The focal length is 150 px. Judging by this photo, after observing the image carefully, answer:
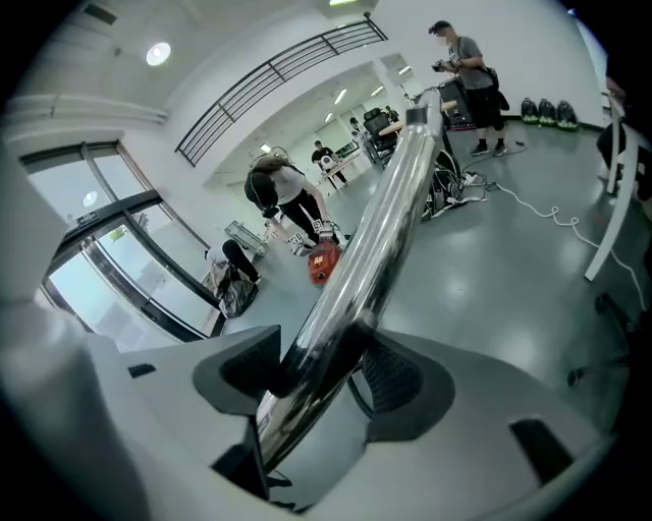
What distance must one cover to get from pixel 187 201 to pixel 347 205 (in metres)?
3.373

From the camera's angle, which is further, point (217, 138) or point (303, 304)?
point (217, 138)

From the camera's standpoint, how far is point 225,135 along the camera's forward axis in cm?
277.5

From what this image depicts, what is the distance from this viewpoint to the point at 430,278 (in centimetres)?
86.4

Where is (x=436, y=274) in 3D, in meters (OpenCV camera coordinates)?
(0.736, 0.123, 0.854)

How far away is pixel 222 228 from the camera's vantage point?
327.2cm

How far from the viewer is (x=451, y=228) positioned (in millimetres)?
980

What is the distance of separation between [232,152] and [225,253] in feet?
8.880

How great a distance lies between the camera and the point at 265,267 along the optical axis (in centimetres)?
303.0

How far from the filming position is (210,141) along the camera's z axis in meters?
2.801

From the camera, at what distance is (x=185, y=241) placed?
2451 millimetres

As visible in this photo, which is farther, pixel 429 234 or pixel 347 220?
pixel 347 220

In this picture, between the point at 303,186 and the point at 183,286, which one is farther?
the point at 183,286

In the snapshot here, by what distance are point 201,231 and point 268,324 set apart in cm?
260.6

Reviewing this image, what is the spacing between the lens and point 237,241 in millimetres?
3428

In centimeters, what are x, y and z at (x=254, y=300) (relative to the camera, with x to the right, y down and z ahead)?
(-107.0, 72.1, 226.1)

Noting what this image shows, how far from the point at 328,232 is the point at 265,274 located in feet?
6.734

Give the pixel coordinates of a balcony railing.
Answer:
(274,76)
